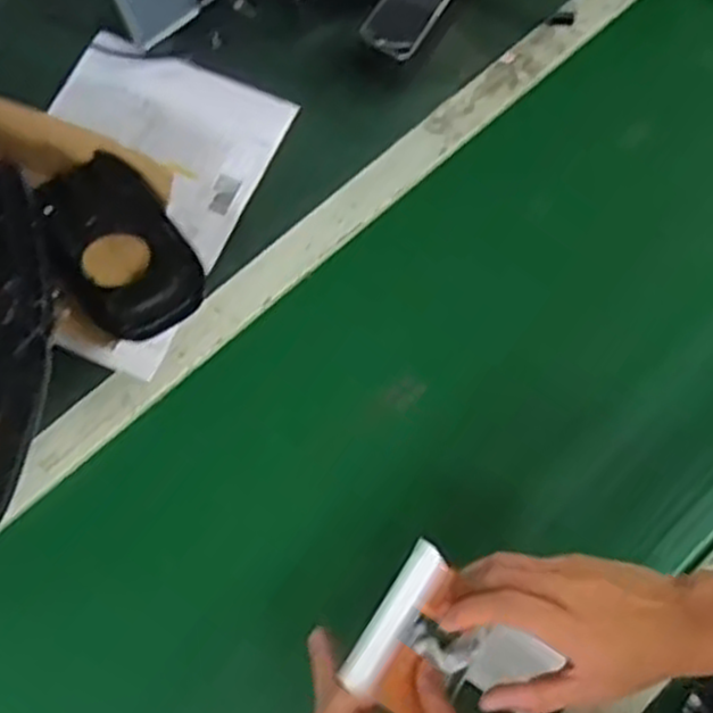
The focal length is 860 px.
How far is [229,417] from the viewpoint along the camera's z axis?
0.819 m

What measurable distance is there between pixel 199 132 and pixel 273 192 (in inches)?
3.52

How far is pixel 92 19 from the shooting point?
82.0cm

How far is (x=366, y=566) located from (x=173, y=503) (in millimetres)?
191

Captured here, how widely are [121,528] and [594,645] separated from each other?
0.470m

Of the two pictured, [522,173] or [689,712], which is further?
[522,173]

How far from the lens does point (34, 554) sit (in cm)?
77.3

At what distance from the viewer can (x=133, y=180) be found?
2.298 feet

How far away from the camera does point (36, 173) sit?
0.730m

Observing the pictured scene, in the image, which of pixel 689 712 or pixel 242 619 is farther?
pixel 242 619

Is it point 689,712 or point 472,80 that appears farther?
point 472,80

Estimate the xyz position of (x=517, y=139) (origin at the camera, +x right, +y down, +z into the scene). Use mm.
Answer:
(156, -209, 836)

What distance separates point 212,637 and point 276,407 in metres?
0.218

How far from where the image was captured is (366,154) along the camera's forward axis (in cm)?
84.4

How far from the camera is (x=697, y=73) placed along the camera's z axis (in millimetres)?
823

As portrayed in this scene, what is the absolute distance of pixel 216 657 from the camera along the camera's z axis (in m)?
0.774

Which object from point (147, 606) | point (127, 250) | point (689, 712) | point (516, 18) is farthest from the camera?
point (516, 18)

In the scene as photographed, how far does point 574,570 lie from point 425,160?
1.394 ft

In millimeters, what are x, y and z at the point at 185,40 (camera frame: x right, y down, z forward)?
(-158, -292, 812)

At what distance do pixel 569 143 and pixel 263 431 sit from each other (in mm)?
408

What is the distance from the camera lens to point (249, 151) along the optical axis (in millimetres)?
801

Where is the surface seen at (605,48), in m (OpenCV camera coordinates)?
(0.240, -0.296, 0.835)

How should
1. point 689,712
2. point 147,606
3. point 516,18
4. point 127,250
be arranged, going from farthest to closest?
point 516,18 > point 147,606 > point 127,250 > point 689,712
